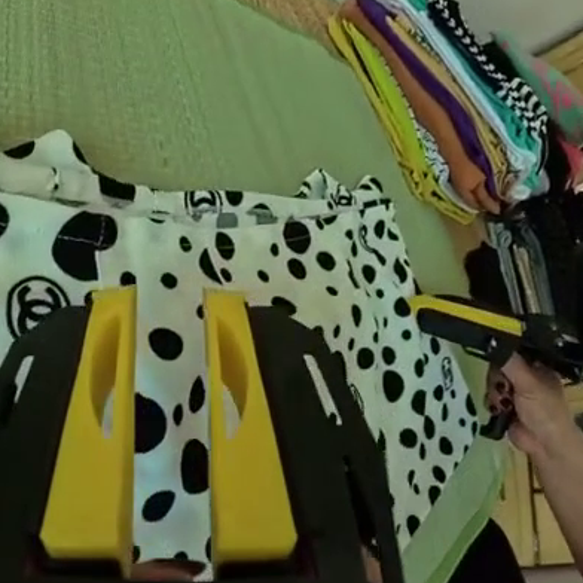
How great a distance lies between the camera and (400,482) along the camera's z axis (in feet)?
1.142

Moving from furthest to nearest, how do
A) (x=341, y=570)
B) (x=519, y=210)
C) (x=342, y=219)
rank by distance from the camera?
(x=519, y=210) → (x=342, y=219) → (x=341, y=570)

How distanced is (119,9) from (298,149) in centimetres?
21.5

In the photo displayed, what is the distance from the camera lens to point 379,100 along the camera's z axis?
674 millimetres

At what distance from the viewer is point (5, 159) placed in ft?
0.508

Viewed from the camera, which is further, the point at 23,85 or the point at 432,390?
the point at 432,390

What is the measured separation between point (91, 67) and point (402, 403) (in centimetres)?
37.7

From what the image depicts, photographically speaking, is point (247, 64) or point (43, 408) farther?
point (247, 64)

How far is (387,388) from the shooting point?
1.220 ft

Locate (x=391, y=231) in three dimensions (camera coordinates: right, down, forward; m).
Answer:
(0.114, -0.066, 0.474)

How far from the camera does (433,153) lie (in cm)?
66.2

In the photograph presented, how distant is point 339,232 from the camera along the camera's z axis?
0.388 metres

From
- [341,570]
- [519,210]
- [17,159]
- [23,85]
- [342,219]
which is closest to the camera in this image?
[341,570]

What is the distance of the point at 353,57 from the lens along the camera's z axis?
2.227ft

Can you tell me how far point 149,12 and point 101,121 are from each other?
0.161m

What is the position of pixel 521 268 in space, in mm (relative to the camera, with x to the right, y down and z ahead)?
(584, -60, 1011)

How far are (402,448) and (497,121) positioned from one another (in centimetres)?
49.2

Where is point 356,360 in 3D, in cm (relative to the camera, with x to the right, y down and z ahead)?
(5.4, 5.5, 34.7)

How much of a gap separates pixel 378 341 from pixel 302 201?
0.461ft

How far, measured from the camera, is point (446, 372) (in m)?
0.469

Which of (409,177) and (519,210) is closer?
(409,177)

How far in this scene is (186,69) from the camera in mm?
328

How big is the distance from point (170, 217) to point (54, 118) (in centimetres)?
9.6
